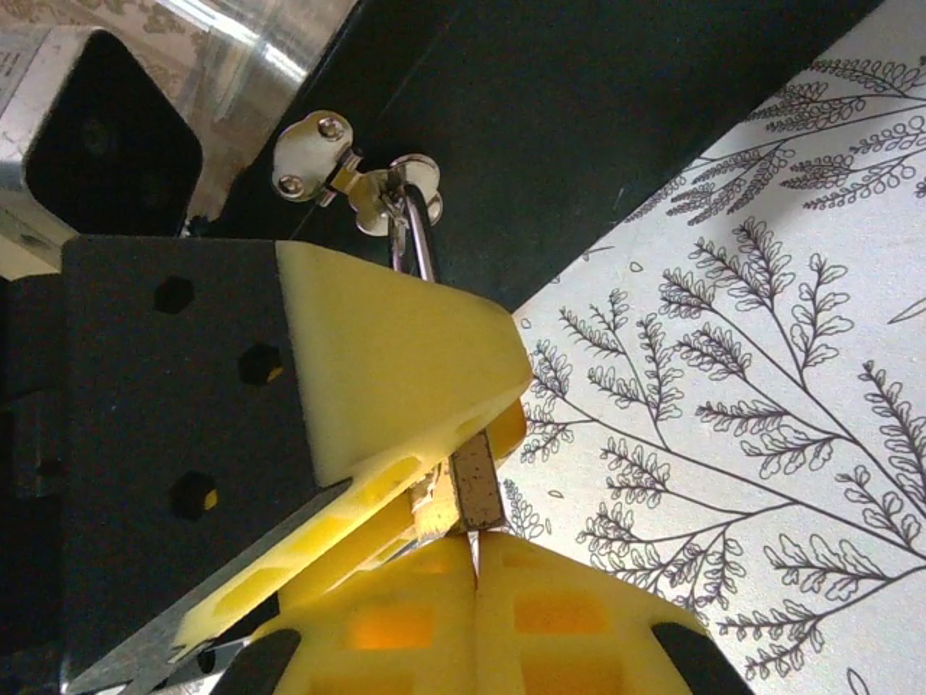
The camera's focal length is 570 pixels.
- For a straight-on approach to the key at (472, 548), what lateral and vertical repositioning does the gripper need first in centimeters? A rough figure will do.
= 0 left; 1 up
- Which vertical adjustment, up or down in the camera picture, aims the jaws straight at the brass padlock at (475, 488)?
= up
